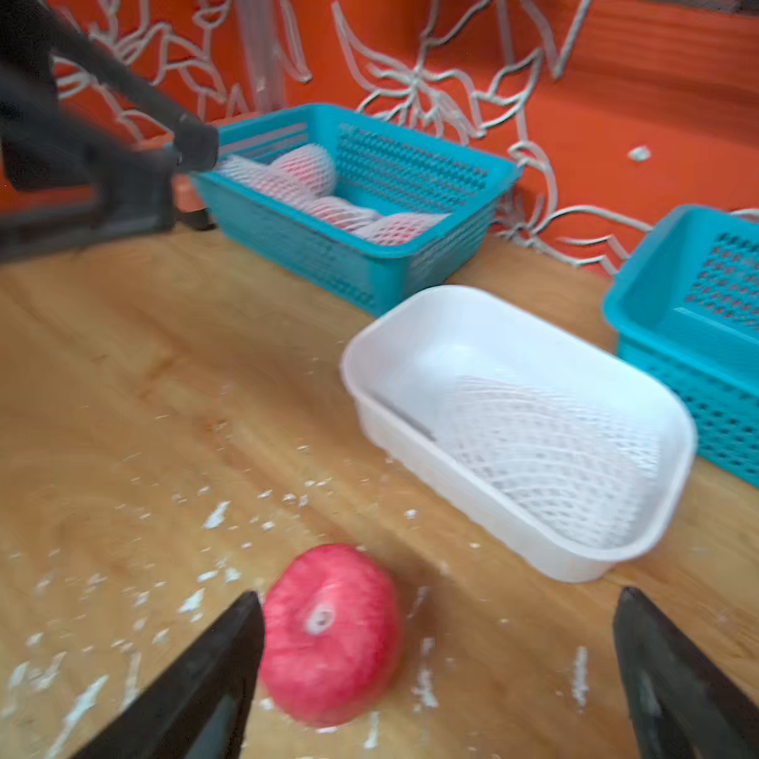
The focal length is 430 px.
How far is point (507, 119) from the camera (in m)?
0.570
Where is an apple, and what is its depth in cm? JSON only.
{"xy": [330, 660], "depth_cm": 19.5}
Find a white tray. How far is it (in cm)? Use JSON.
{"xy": [452, 333], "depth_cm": 43.0}
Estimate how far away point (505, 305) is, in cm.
39.2
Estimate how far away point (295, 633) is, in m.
0.200
